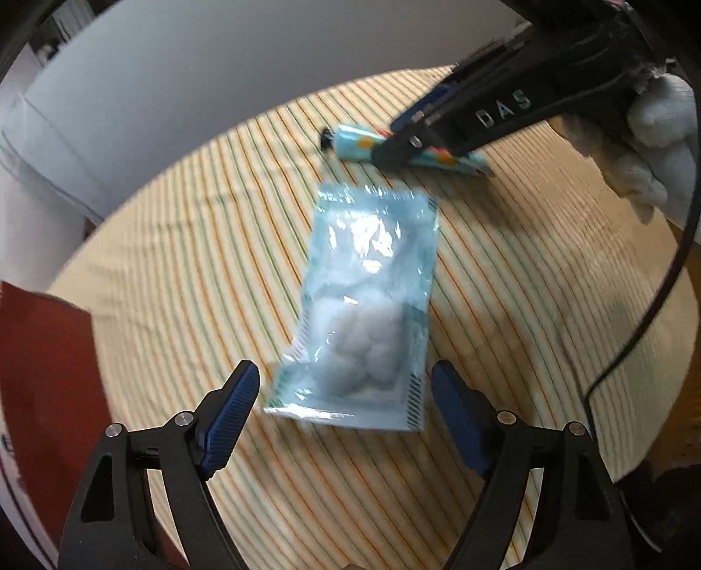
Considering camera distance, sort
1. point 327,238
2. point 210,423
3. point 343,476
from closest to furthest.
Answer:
1. point 210,423
2. point 343,476
3. point 327,238

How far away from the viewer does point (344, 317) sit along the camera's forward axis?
0.108 meters

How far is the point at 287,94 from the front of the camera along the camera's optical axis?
0.368 meters

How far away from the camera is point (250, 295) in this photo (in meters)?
0.124

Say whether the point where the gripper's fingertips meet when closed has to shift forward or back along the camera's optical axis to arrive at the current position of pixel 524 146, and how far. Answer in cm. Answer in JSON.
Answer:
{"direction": "forward", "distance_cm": 2.2}

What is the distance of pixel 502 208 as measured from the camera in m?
0.133

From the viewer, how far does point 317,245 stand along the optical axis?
0.128m

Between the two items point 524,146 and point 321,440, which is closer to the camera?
point 321,440

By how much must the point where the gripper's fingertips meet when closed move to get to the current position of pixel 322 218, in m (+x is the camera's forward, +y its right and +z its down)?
(0.001, -0.012, -0.071)

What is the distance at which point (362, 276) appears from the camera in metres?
0.116

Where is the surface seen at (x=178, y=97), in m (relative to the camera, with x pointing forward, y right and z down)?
(0.271, -0.254, -0.294)

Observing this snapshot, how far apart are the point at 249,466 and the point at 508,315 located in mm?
141

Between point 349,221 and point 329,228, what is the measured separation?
0.035 feet

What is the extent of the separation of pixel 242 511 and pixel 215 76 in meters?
0.489

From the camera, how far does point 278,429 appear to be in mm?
104

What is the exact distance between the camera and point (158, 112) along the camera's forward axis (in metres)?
0.269

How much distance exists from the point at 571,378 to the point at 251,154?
0.232 metres

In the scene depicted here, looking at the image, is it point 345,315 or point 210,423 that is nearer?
point 210,423

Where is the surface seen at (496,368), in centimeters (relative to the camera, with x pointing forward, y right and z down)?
(10.6, 6.9, 3.5)

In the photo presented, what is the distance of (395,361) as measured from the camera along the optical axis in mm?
103

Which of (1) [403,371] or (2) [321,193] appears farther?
(2) [321,193]

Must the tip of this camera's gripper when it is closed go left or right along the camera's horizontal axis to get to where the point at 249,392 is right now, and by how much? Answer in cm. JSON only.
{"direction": "left", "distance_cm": 3.6}

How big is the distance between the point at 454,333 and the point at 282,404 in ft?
0.262

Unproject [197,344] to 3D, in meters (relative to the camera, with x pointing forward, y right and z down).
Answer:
(0.118, -0.074, 0.027)

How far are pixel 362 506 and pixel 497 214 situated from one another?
164mm

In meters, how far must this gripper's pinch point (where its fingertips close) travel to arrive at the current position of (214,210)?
0.114

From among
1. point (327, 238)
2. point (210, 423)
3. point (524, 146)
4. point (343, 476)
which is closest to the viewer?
point (210, 423)
